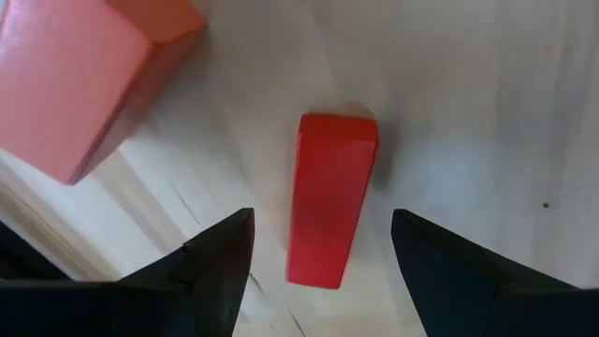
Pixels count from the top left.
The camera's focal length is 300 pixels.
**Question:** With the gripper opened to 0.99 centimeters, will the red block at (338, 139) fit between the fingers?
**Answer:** no

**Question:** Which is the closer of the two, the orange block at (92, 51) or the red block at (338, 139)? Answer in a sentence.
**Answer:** The closer one is the orange block.

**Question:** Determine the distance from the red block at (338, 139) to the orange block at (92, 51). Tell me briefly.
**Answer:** About 6.4 centimeters apart.

